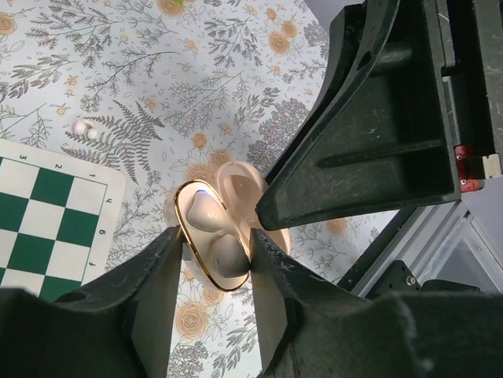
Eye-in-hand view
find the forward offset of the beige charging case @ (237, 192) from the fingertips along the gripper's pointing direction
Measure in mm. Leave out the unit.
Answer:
18
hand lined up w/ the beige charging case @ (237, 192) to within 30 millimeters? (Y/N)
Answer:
Y
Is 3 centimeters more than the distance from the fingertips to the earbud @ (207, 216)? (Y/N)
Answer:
Y
